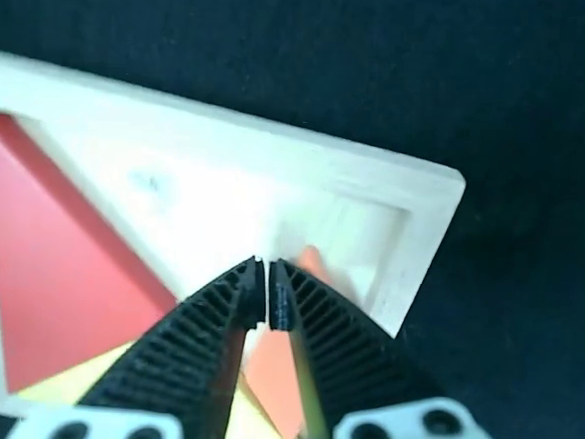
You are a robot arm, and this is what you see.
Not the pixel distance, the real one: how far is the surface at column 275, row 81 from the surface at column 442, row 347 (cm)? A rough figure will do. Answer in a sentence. The real-world distance between the surface at column 275, row 81 and the surface at column 442, row 347 is approximately 10 centimeters.
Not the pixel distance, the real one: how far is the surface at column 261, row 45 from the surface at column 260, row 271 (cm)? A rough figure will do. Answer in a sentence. The real-world distance between the surface at column 261, row 45 and the surface at column 260, row 271 is approximately 6 centimeters.
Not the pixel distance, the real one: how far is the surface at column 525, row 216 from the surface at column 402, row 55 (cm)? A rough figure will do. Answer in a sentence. The real-world distance between the surface at column 525, row 216 and the surface at column 402, row 55 is approximately 5 centimeters.
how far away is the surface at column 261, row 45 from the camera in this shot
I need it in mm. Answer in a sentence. Seen from the camera, the surface at column 261, row 45 lies at a depth of 102 millimeters.
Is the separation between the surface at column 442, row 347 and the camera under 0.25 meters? Yes.
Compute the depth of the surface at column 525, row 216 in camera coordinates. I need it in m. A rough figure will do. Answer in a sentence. Along the camera's viewing axis, the surface at column 525, row 216 is 0.12 meters out.
